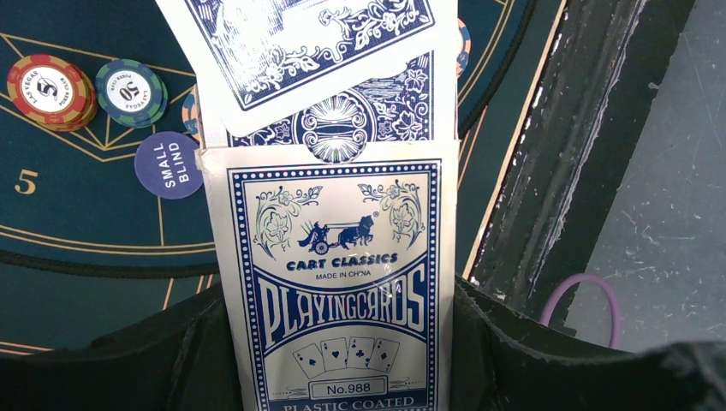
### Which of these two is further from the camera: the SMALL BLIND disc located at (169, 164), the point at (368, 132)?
The SMALL BLIND disc located at (169, 164)

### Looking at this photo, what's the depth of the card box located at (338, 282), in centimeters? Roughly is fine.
10 centimeters

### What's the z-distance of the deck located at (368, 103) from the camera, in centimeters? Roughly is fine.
9 centimeters

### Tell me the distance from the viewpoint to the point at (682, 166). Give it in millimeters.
348 millimeters

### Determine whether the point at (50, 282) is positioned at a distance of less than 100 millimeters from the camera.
No

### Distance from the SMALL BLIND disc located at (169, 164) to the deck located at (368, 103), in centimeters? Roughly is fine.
22 centimeters

